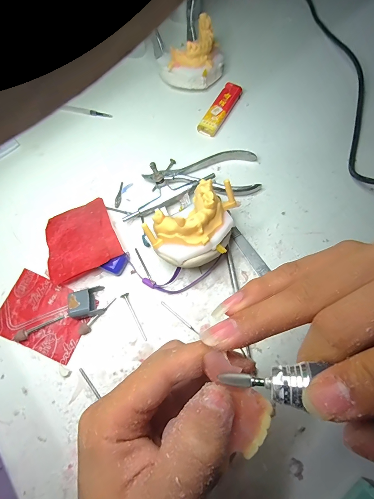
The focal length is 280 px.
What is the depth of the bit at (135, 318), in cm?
24.5
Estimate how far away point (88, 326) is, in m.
0.242
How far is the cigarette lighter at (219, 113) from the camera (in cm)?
33.0
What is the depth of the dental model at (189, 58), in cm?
33.7
